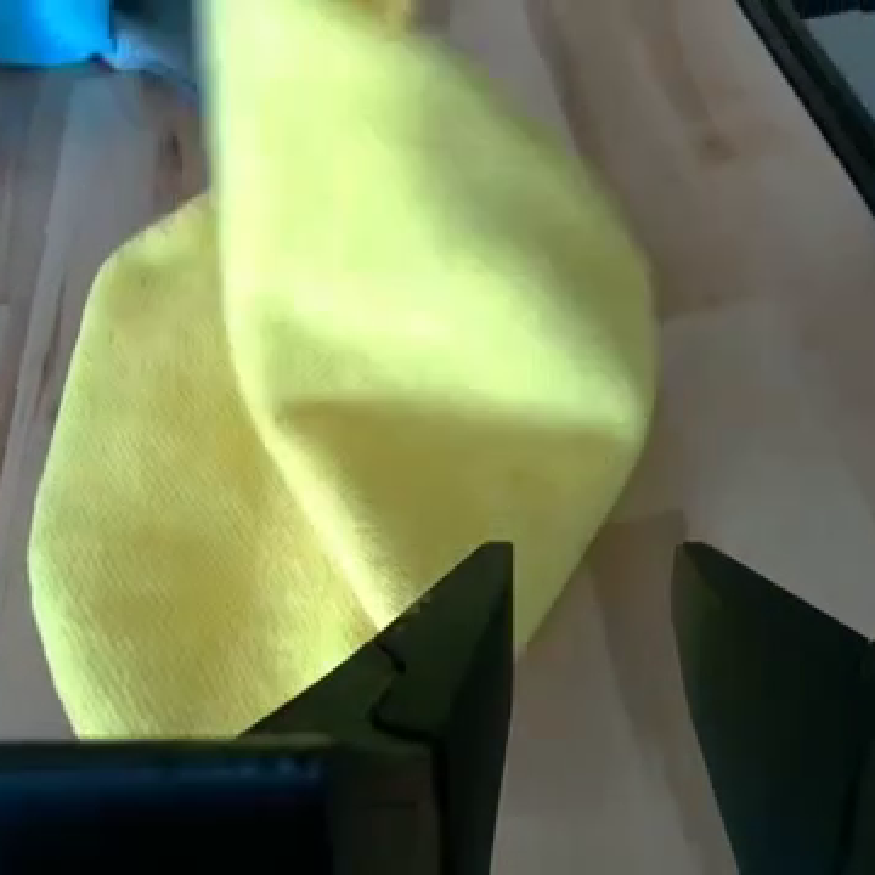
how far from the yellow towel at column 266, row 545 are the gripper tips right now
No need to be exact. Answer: Around 143 millimeters.
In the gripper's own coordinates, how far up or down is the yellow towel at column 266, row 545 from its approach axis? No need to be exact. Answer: 48 millimeters down.
